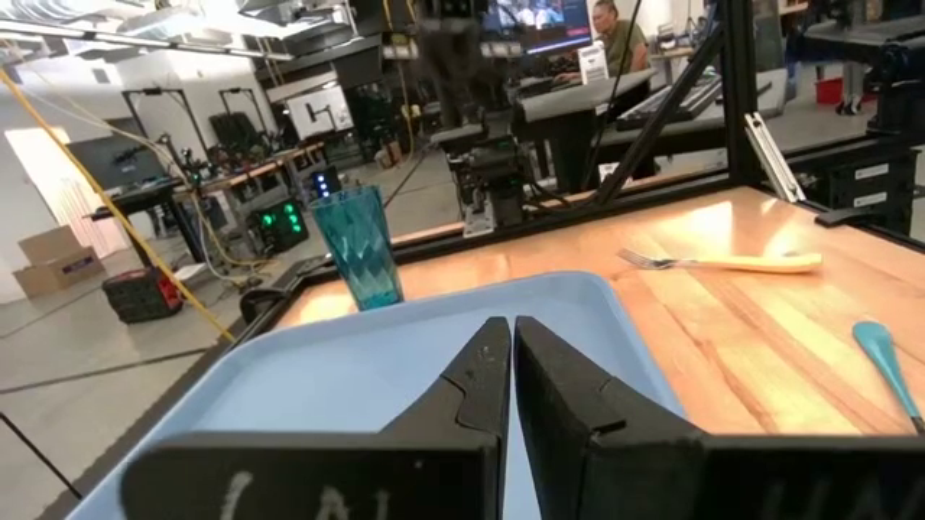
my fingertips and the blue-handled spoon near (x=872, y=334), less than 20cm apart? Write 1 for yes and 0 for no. 0
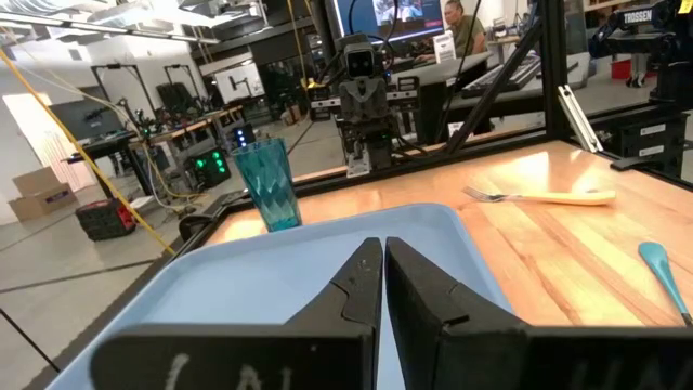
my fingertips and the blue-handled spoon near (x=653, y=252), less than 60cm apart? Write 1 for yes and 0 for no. 1
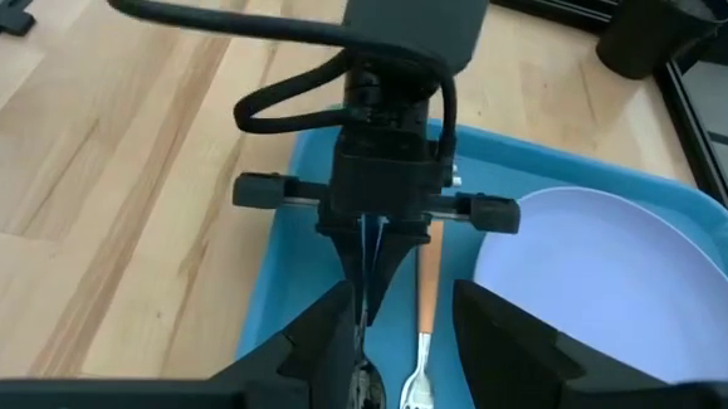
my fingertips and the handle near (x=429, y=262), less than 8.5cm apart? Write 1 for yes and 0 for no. 0
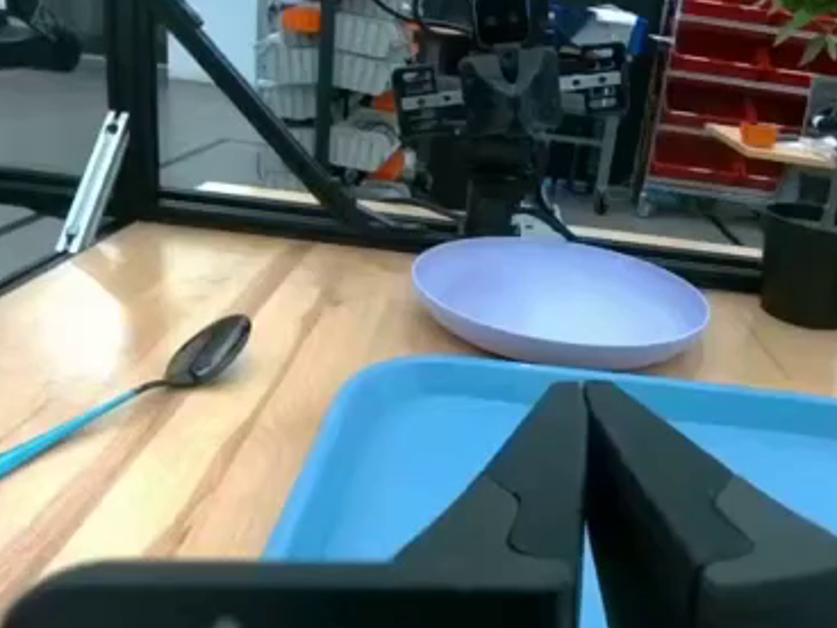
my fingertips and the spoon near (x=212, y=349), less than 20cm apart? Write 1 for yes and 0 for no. 0
